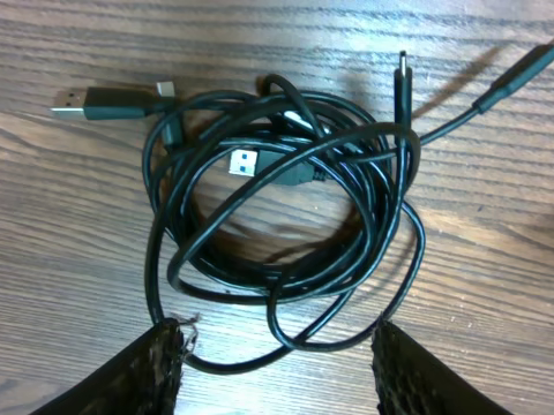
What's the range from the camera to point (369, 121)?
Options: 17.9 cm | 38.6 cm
17.9 cm
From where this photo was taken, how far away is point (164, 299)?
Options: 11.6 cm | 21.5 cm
21.5 cm
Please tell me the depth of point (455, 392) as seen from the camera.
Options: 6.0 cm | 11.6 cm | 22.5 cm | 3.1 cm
6.0 cm
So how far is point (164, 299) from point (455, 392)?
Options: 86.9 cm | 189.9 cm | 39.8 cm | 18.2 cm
18.2 cm
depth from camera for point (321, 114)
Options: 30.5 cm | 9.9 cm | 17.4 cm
17.4 cm
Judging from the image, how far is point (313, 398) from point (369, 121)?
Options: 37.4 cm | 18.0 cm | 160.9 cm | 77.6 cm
18.0 cm
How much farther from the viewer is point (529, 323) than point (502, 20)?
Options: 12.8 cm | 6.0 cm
6.0 cm
